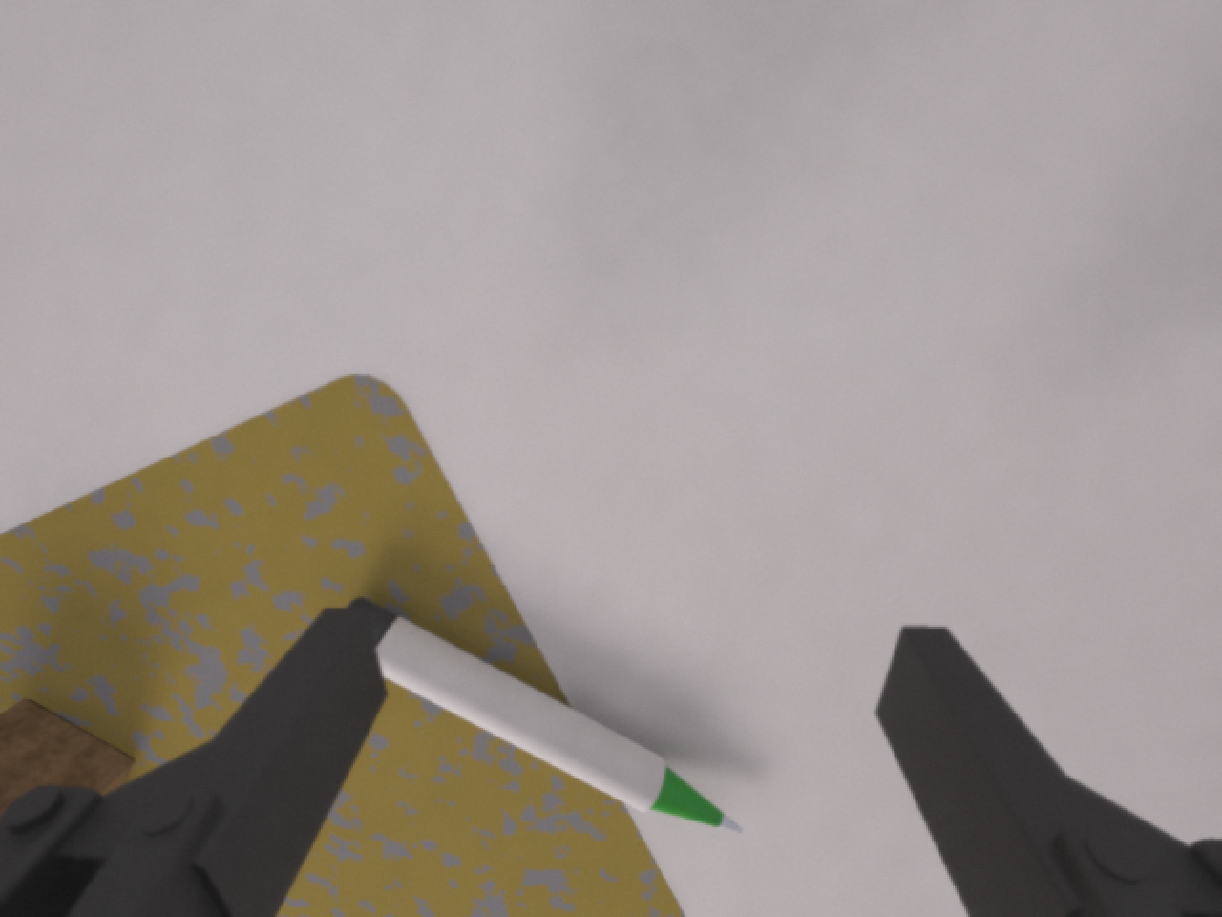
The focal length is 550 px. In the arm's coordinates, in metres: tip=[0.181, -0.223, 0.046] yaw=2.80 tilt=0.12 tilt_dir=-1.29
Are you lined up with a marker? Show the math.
Marker: pixel (533, 721)
Spot straight below the gripper: (642, 549)
Error right in the picture ≈ -0.026 m
Error up in the picture ≈ -0.044 m
Picture right, in the arm's axes = (cos(yaw), sin(yaw)) = (cos(2.80), sin(2.80)) = (-0.942, 0.335)
Picture up, in the arm's axes = (-sin(yaw), cos(yaw)) = (-0.335, -0.942)
Move = error right × picture right + error up × picture up = -0.026 × (-0.942, 0.335) + (-0.044) × (-0.335, -0.942) = (0.039, 0.033) m
Target = tip + move = (0.181, -0.223) + (0.039, 0.033) = (0.220, -0.190) m
Length of the move = √(0.039² + 0.033²) = 0.051 m
Lined up (within 0.02 m)? 0.051 ≥ 0.02, so no
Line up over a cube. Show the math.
Cube: pixel (54, 753)
Spot straight below the gripper: (642, 549)
Error right in the picture ≈ -0.177 m
Error up in the picture ≈ -0.077 m
Picture right, in the arm's axes = (cos(yaw), sin(yaw)) = (cos(2.80), sin(2.80)) = (-0.942, 0.335)
Picture up, in the arm's axes = (-sin(yaw), cos(yaw)) = (-0.335, -0.942)
Move = error right × picture right + error up × picture up = -0.177 × (-0.942, 0.335) + (-0.077) × (-0.335, -0.942) = (0.193, 0.013) m
Target = tip + move = (0.181, -0.223) + (0.193, 0.013) = (0.374, -0.210) m
Length of the move = √(0.193² + 0.013²) = 0.193 m
Lined up before moving (within 0.02 m)? 0.193 ≥ 0.02, so no
